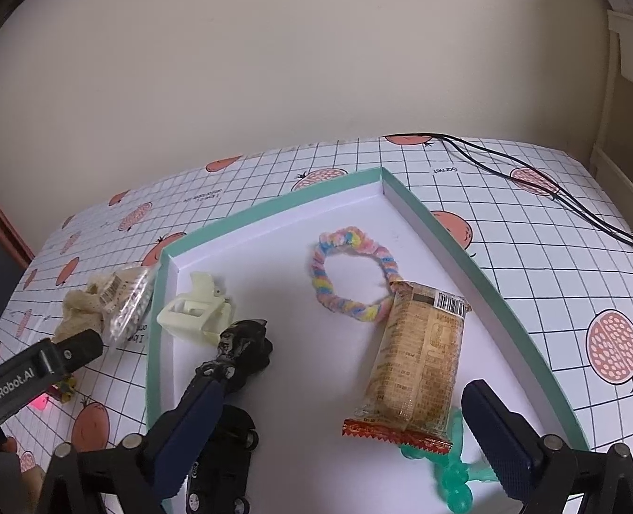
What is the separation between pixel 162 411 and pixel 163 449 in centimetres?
12.9

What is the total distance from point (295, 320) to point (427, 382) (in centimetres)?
10.3

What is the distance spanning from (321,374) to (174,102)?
20.91 inches

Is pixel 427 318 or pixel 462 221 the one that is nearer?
pixel 427 318

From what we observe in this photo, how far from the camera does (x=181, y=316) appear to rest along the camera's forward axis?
0.187m

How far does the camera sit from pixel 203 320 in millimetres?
180

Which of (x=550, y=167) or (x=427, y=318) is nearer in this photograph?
(x=427, y=318)

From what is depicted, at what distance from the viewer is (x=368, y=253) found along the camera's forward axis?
0.749 ft

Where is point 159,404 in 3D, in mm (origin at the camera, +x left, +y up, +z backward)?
(110, -95, -156)

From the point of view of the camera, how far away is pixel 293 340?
18.8 centimetres

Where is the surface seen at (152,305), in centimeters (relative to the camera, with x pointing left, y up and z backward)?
(13.3, -3.4, -20.5)

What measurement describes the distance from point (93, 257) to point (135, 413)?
0.324m

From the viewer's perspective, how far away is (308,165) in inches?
14.44

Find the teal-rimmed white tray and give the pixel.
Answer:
(499, 293)

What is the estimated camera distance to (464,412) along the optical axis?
0.086m

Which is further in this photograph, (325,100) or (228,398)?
(325,100)

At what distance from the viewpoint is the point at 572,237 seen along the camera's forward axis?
0.197 metres

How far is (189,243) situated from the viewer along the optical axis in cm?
26.4
